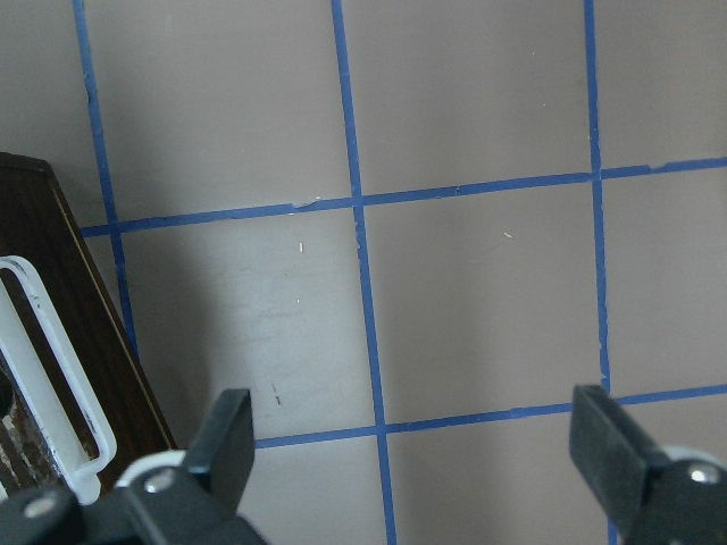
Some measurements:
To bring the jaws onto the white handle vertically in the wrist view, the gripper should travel 14.7 centimetres down.
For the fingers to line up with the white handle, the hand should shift 22.4 centimetres left.
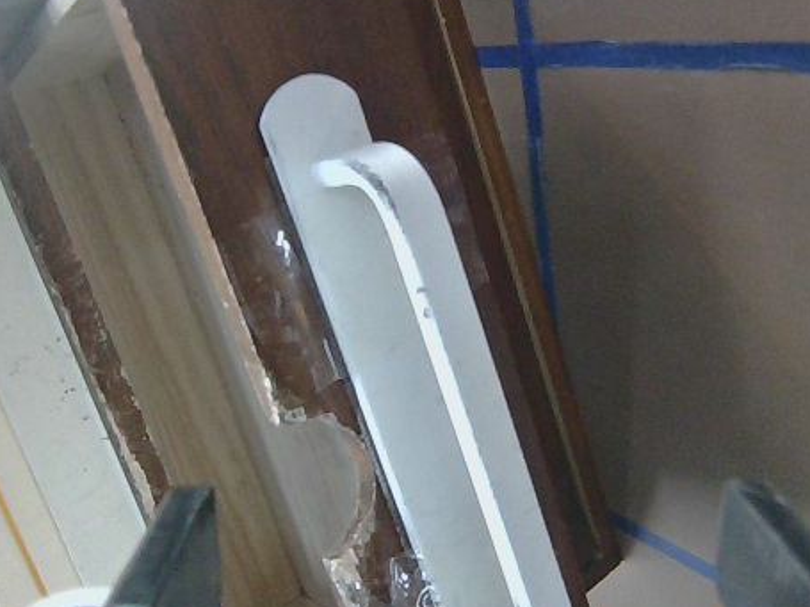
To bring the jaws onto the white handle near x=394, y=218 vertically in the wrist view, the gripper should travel 4.7 centimetres up.
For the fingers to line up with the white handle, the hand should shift 1.5 centimetres left.
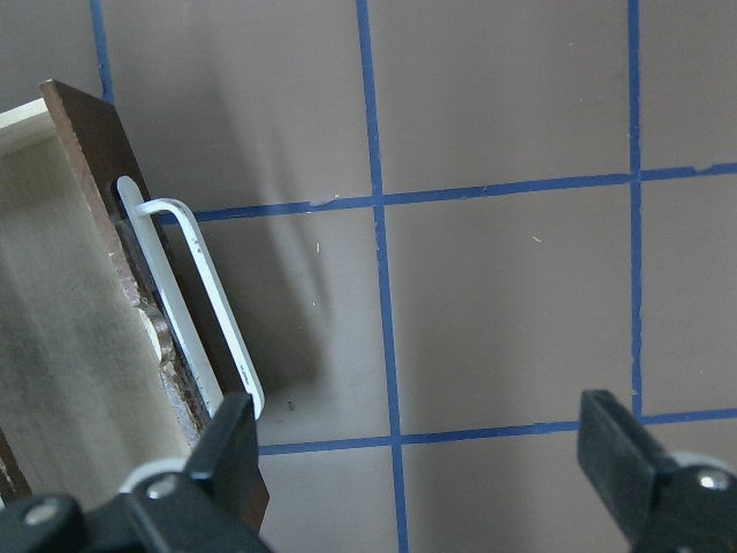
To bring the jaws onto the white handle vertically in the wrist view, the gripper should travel 4.0 centimetres up.
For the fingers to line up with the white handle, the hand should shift 16.8 centimetres left.
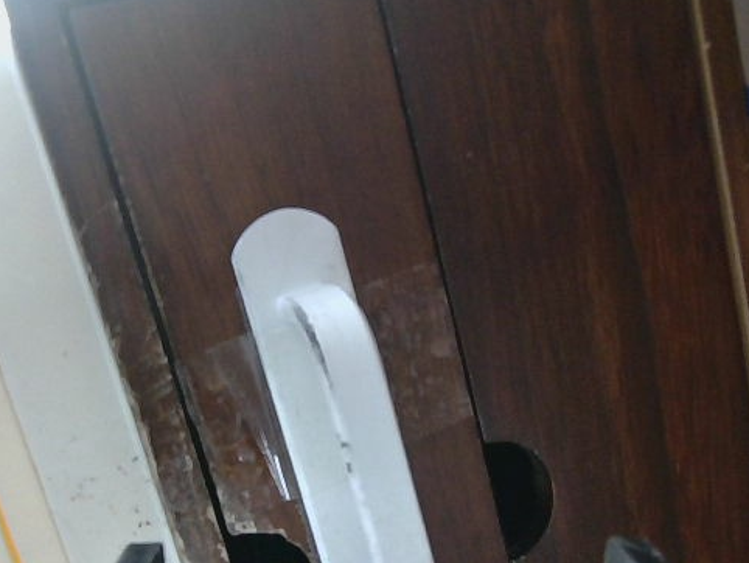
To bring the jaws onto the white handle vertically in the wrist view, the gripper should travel 4.0 centimetres up.
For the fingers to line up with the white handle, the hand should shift 1.5 centimetres left.
